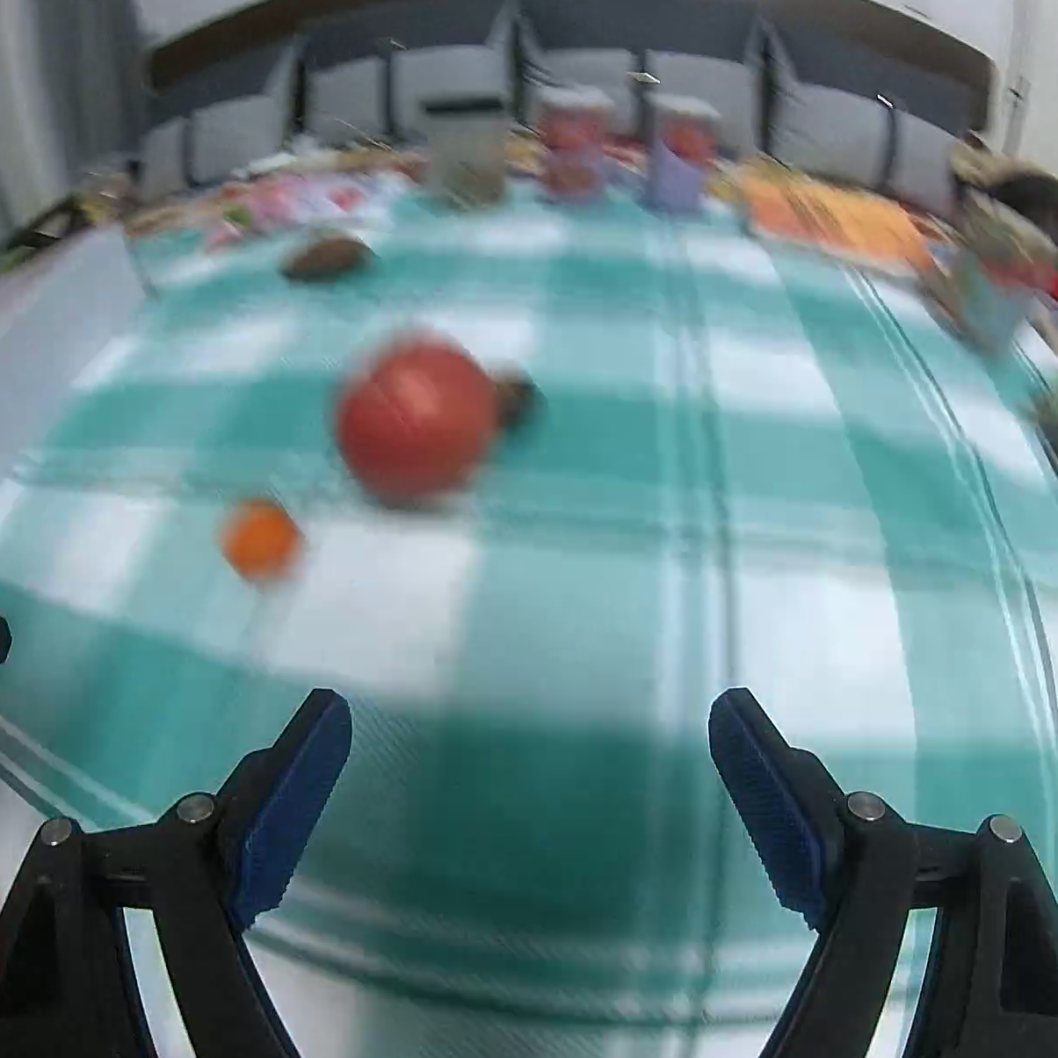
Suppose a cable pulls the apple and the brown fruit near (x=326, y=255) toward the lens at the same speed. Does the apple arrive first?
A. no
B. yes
B. yes
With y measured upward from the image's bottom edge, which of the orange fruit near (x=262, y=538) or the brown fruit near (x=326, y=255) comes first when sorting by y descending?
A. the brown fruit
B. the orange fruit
A. the brown fruit
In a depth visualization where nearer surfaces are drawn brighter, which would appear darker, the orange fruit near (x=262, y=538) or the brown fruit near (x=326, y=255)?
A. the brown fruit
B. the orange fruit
A. the brown fruit
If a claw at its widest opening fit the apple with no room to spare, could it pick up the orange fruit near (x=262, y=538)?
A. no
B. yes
B. yes
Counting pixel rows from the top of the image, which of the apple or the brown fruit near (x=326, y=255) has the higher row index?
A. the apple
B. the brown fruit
A. the apple
